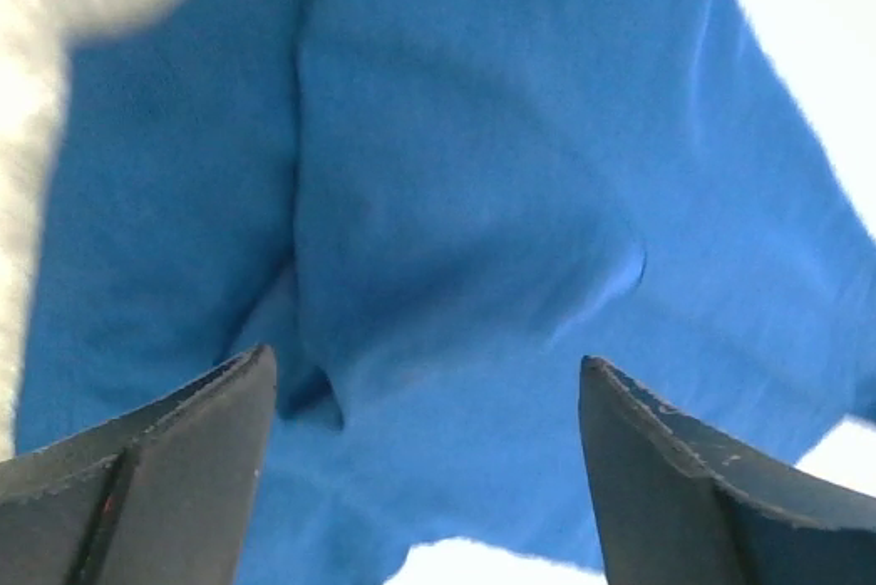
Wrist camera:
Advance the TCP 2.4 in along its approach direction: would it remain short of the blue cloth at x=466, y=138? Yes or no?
yes
